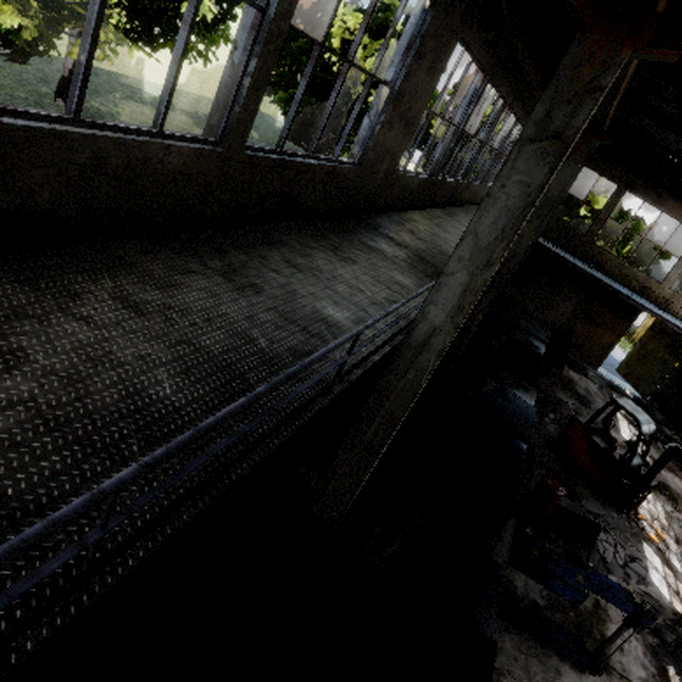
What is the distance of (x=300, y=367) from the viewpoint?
3373mm

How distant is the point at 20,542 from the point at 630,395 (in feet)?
93.6

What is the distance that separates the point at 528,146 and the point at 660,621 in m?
10.9

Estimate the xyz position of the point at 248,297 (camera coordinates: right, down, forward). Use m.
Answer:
(-0.87, -0.40, 5.58)

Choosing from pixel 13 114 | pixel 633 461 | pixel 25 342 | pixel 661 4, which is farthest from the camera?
pixel 633 461

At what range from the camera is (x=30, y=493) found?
2664 millimetres

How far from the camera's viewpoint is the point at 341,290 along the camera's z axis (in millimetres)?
6978

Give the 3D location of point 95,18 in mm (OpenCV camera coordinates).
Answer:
(-1623, -2150, 4147)

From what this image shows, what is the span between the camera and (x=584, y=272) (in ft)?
77.7

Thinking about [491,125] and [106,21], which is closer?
[106,21]

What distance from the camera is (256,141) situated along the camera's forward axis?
125 feet

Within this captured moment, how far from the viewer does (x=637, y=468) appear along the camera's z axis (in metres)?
15.0

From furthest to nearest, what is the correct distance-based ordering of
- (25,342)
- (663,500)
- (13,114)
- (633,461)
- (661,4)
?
(663,500) → (633,461) → (661,4) → (13,114) → (25,342)

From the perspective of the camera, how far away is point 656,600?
1161 cm

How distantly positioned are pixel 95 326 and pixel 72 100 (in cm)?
167

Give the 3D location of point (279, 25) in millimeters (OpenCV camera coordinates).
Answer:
(-556, -3026, 5784)

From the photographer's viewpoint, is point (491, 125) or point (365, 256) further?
point (491, 125)

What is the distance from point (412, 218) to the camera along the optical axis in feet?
45.3

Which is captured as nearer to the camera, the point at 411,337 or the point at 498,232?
the point at 498,232

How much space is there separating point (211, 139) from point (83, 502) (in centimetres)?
481

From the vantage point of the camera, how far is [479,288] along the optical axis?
5916 millimetres

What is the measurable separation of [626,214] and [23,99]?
4411 centimetres

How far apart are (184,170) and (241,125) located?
2.79 ft
